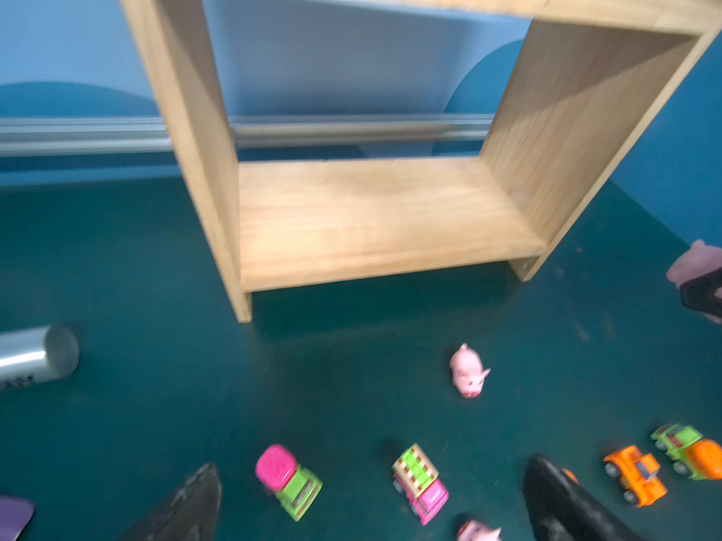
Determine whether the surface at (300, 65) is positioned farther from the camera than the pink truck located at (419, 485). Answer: yes
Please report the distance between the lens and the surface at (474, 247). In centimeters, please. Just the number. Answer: 36.8
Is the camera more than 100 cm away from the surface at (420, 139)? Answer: no
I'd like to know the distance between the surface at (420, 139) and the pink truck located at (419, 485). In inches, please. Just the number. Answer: 18.6
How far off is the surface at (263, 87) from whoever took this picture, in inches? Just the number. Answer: 18.0
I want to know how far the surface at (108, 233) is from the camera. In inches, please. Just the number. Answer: 15.9
